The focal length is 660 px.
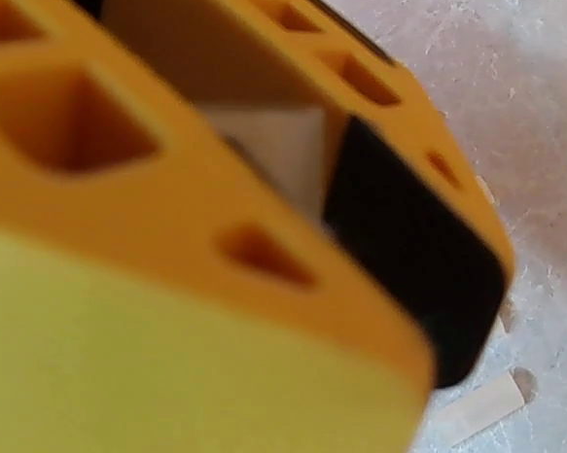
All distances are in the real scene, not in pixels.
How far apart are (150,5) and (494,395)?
21.6 centimetres

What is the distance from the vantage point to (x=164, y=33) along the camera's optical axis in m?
0.070

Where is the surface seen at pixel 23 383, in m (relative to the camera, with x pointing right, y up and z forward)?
(-0.013, -0.008, 0.031)

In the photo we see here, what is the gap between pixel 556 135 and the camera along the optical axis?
31.0cm

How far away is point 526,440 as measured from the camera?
8.96 inches

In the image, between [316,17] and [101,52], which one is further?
[316,17]

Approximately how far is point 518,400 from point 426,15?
11.03 inches

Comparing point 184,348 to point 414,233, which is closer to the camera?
point 184,348

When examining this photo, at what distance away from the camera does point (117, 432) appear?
0.033 metres

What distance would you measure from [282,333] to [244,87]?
0.039m

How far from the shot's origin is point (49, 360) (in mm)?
31

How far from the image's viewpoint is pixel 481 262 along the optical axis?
5.7cm

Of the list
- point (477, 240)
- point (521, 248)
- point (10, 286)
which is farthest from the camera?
point (521, 248)

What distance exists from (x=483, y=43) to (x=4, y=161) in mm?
390

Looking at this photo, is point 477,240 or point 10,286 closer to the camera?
point 10,286

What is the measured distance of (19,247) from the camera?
28 mm

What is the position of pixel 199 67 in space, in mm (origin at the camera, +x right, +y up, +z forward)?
(-9, 17, 68)

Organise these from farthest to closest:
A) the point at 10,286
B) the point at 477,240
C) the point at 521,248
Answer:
the point at 521,248, the point at 477,240, the point at 10,286

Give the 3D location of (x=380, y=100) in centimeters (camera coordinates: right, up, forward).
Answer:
(1.1, 1.4, 6.9)

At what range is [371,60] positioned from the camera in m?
0.072

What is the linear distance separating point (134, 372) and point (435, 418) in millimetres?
239

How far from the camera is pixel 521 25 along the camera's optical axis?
1.219 feet
